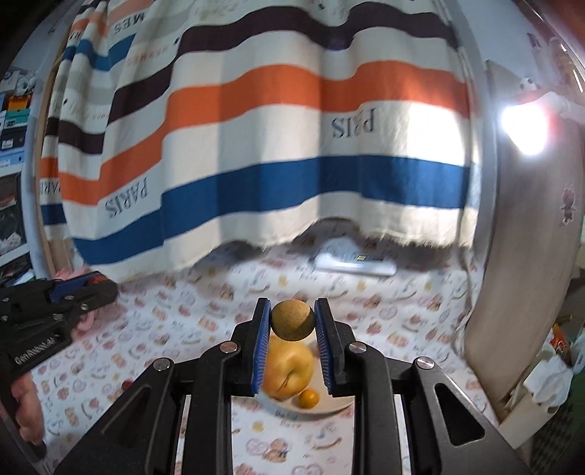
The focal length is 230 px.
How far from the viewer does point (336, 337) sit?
8.7cm

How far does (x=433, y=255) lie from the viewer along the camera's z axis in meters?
0.358

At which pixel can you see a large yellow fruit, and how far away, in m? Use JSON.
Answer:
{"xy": [288, 370], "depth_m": 0.250}

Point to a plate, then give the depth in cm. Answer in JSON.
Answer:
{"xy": [340, 403], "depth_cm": 25.5}

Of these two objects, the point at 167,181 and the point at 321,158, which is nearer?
the point at 167,181

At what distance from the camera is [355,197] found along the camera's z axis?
0.372m

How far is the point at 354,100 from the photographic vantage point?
29.3 cm

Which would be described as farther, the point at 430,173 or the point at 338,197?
the point at 338,197

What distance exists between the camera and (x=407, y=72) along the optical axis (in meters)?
0.201

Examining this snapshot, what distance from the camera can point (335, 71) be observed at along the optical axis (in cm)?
29.5

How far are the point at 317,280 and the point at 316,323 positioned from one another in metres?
0.262

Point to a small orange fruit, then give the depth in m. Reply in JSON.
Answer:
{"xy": [308, 398], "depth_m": 0.250}

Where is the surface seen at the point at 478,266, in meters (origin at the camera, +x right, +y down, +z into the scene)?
(0.362, 0.039, 0.326)

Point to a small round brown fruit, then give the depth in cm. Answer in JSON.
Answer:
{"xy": [292, 320], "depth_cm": 11.1}

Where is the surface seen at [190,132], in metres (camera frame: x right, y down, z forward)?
(-0.139, -0.155, 0.254)

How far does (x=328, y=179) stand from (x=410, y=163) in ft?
0.505

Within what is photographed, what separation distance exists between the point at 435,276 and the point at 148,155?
0.559m

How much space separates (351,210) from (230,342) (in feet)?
1.133

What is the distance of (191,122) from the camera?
251 mm

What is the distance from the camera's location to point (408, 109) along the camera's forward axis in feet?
0.723
